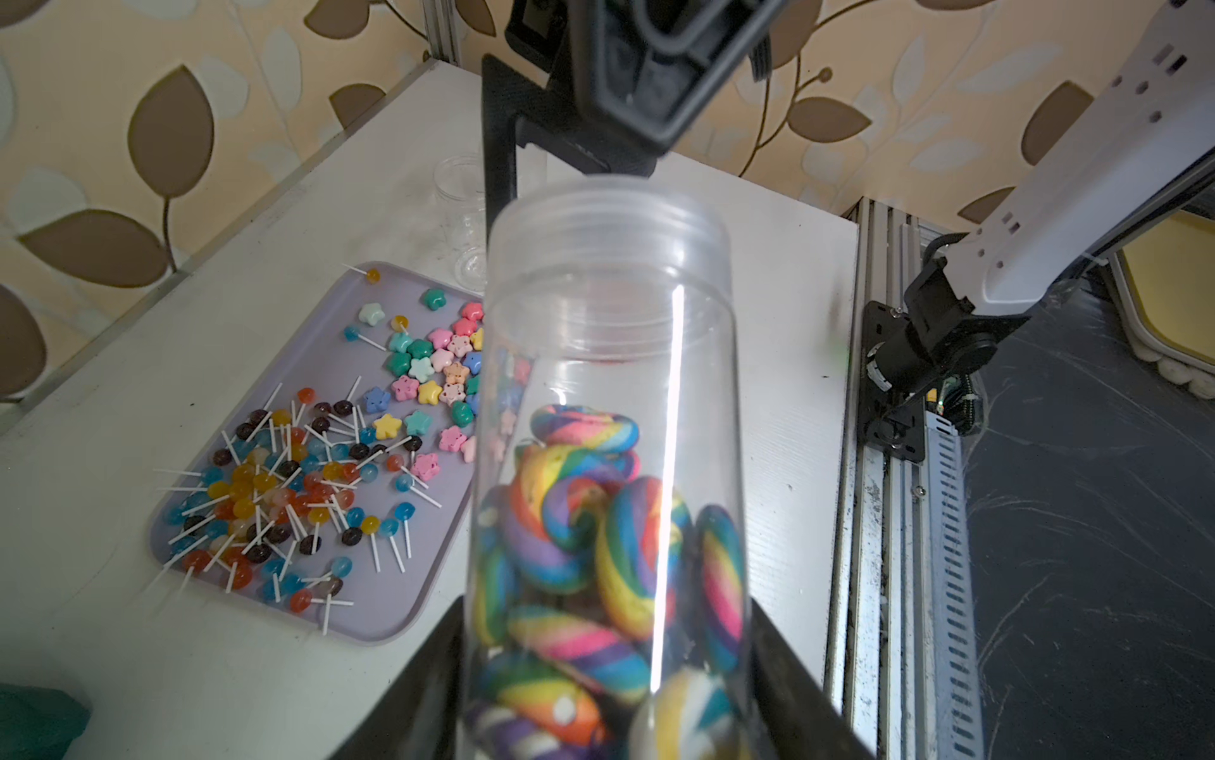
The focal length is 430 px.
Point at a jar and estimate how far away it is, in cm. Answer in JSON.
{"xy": [660, 690], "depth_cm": 6.9}
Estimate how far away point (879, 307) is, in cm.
54.3
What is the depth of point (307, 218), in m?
0.495
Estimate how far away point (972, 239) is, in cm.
36.7
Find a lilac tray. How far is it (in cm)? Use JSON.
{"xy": [318, 362], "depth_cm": 41.1}
